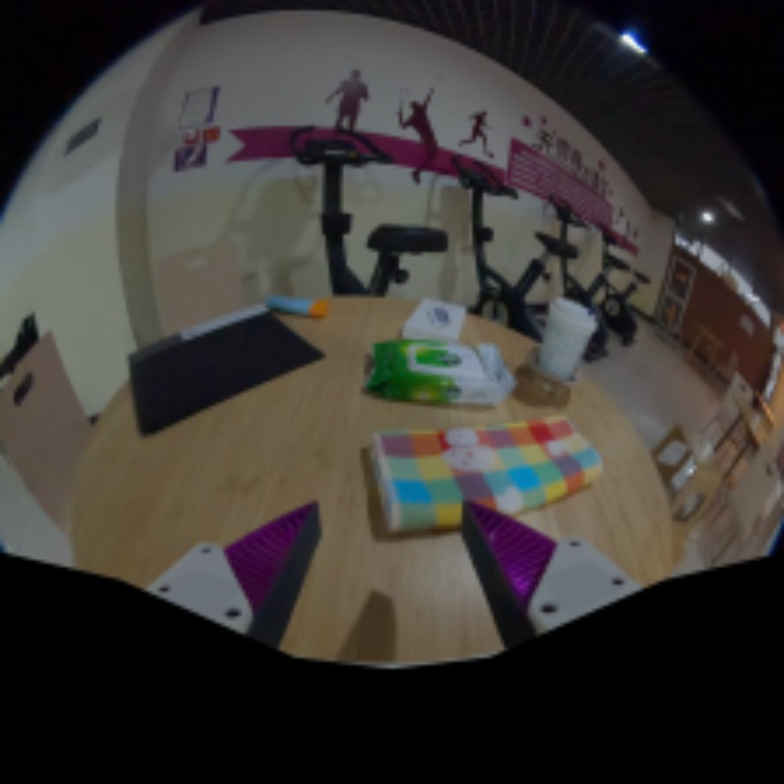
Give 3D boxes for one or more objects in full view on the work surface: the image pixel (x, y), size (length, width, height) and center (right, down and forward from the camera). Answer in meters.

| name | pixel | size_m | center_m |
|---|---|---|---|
| colorful checkered towel | [425, 477] | [0.287, 0.118, 0.026] | [0.124, 0.087, 0.329] |

